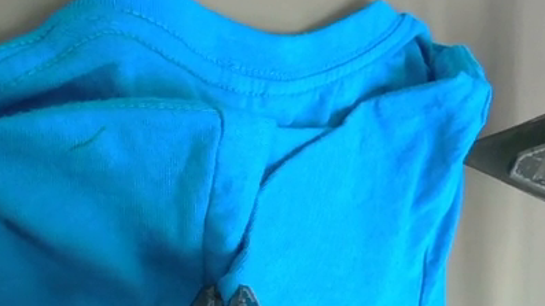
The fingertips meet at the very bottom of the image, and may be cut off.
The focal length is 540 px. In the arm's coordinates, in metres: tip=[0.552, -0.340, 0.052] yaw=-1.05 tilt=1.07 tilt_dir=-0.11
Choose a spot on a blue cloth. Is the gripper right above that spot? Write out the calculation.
Blue cloth: at (150, 150)
Spot straight below the gripper: (169, 288)
Error right in the picture ~ -0.027 m
Error up in the picture ~ 0.040 m
Picture right, in the arm's axes = (cos(yaw), sin(yaw)) = (cos(-1.05), sin(-1.05)) = (0.498, -0.867)
Picture up, in the arm's axes = (-sin(yaw), cos(yaw)) = (0.867, 0.498)
Move = error right * picture right + error up * picture up = -0.027 * (0.498, -0.867) + 0.040 * (0.867, 0.498) = (0.021, 0.043) m
Goal = tip + move = (0.552, -0.340) + (0.021, 0.043) = (0.573, -0.297) m
Distance to move = sqrt(0.021**2 + 0.043**2) = 0.048 m
Lined up (within 0.02 m)? 0.048 >= 0.02, so no
